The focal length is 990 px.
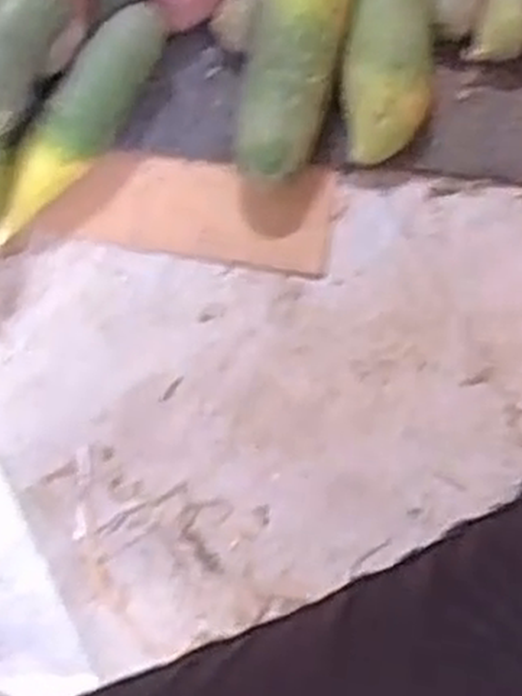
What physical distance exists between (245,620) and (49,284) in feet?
0.91

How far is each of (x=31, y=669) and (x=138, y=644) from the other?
72mm

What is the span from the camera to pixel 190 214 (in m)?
0.74

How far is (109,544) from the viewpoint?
2.217ft

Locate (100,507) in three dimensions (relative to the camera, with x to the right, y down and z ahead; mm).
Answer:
(-112, 110, 685)

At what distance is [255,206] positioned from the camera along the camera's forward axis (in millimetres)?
740

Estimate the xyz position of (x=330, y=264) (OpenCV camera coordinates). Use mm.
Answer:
(50, -62, 734)

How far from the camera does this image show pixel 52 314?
722 mm

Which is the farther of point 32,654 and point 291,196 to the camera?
point 291,196

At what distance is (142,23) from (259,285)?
21.2cm

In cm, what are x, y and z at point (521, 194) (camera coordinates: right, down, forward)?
(19.3, -11.5, 75.2)

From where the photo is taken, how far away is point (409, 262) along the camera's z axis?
73.5cm

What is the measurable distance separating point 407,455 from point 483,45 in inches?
12.46

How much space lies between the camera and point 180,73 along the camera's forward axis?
0.76 m

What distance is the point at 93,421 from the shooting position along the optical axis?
70.2 cm

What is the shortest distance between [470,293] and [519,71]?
18.5cm

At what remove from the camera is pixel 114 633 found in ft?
2.15

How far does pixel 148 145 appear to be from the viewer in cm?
75.1

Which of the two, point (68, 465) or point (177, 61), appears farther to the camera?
point (177, 61)

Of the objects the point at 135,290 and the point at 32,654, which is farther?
the point at 135,290

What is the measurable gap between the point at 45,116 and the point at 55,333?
157 mm
